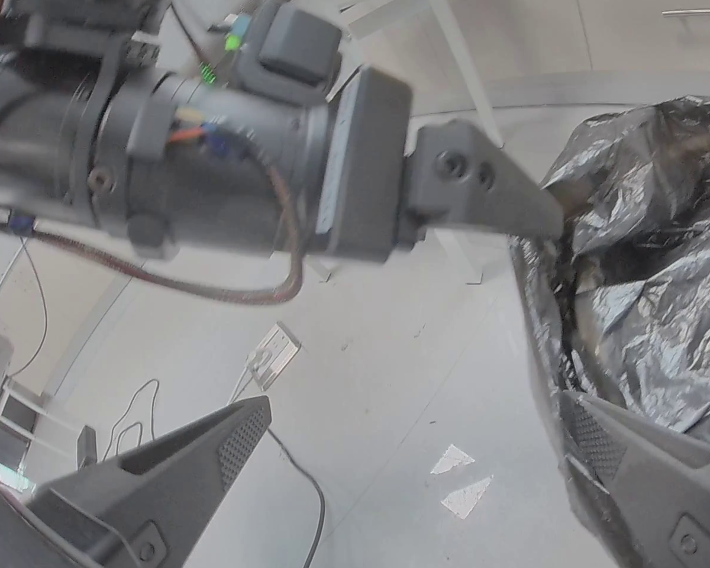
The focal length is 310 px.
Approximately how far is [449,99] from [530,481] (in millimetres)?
949

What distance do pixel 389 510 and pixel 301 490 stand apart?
0.471ft

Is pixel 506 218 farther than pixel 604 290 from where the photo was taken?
No

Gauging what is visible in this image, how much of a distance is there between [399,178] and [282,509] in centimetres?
50.2

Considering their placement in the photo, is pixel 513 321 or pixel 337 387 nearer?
pixel 513 321

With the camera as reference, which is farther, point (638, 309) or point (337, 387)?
point (337, 387)

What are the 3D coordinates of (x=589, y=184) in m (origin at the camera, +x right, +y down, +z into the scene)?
(0.098, -0.041, 0.101)

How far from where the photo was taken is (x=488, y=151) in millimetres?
66

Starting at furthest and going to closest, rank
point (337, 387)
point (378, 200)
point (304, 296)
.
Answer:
point (304, 296) > point (337, 387) > point (378, 200)

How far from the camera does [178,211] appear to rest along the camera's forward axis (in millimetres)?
80

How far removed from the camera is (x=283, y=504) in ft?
1.334

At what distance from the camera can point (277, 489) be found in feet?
1.406

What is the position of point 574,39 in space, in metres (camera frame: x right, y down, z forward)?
(0.403, -0.461, 0.372)

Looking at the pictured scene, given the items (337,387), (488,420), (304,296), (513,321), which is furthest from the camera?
(304,296)

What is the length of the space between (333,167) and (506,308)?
15.30 inches

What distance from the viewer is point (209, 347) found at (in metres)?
0.803

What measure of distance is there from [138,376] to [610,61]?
1.600 m

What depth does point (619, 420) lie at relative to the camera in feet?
0.197

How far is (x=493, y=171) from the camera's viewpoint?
68 mm

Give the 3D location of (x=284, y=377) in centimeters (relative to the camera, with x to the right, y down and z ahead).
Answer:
(-13.3, 17.3, 56.8)

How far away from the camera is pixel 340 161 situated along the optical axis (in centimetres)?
6.7

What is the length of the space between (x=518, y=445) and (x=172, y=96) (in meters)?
0.387

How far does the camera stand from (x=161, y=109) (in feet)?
0.229
